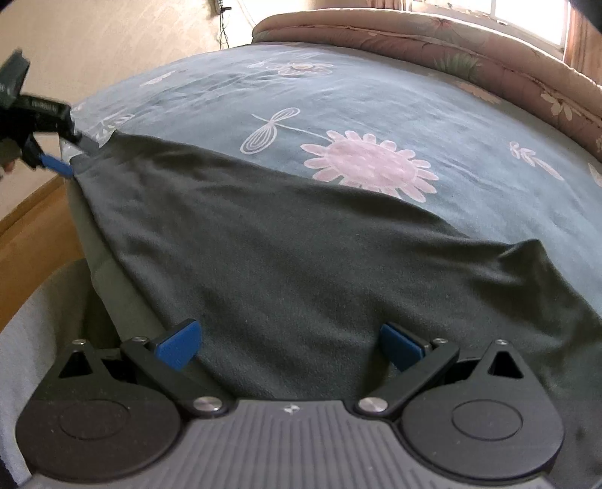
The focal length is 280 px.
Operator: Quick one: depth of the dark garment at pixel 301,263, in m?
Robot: 0.173 m
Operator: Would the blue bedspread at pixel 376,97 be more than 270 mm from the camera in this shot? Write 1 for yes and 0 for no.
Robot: 1
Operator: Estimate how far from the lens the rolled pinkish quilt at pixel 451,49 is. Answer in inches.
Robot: 23.6 in
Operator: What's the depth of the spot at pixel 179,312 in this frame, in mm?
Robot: 158 mm
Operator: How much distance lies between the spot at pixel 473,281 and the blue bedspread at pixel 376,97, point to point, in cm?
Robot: 38.6 cm
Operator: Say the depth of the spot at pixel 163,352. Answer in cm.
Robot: 9.2 cm
